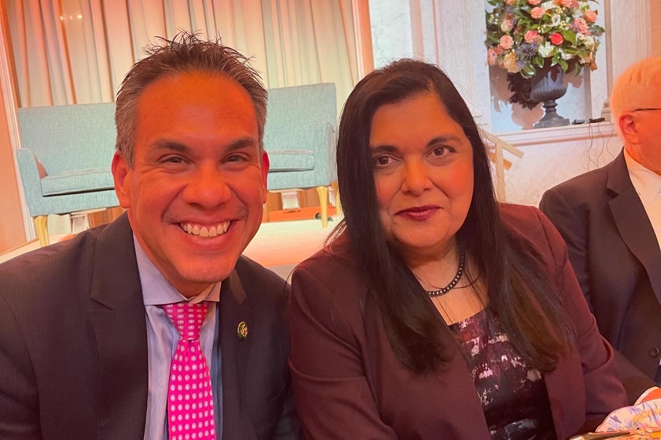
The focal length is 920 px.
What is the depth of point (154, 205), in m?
1.293
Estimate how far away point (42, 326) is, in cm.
127.2
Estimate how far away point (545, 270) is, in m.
1.396
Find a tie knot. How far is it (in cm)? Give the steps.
Location: (187, 318)
Opposite edges: (164, 305), (202, 326)
Apparent size = √((202 − 164)² + (326 − 305)²) = 43 px
Physical size ≈ 6.2 cm
Depth = focal length × physical size / apparent size = 920 × 6.2 / 43 = 132.7 cm
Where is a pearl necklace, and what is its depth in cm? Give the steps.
Location: (453, 280)
Opposite edges: (432, 297), (465, 252)
Apparent size = √((465 − 432)² + (297 − 252)²) = 56 px
Physical size ≈ 8.3 cm
Depth = focal length × physical size / apparent size = 920 × 8.3 / 56 = 136.4 cm
